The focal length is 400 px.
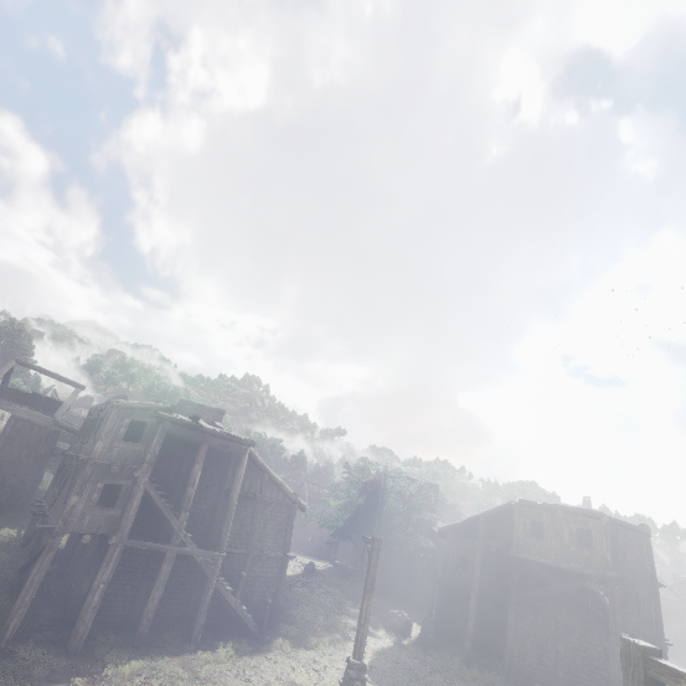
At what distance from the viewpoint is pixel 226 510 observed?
2010cm

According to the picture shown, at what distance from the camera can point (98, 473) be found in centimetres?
1716

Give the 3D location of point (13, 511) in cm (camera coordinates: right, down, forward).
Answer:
(-2070, 1079, 2513)

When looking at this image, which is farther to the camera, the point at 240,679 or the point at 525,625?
the point at 525,625

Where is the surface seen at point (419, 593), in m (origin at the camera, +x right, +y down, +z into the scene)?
(6.75, 22.20, 34.14)

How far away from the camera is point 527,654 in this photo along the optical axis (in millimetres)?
21702

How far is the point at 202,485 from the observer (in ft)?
70.6

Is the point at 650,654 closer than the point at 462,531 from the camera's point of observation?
Yes

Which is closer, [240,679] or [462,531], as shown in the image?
[240,679]

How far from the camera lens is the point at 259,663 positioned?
17.5 meters

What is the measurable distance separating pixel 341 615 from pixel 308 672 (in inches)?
262

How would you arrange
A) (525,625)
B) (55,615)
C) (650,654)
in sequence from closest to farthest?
(650,654) → (55,615) → (525,625)

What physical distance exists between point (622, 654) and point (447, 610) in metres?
28.7

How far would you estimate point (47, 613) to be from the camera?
57.0ft

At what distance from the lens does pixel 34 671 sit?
1349 centimetres

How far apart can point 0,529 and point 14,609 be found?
1132cm

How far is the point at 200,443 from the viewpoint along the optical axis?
65.1 ft

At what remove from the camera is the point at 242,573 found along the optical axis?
1978 centimetres

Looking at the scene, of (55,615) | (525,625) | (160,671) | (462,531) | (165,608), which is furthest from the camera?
(462,531)

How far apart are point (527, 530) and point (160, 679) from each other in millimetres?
19344

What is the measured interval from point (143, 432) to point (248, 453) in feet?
21.6

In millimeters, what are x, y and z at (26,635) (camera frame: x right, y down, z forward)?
(-12254, 11471, 15404)

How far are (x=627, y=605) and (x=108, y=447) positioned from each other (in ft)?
116
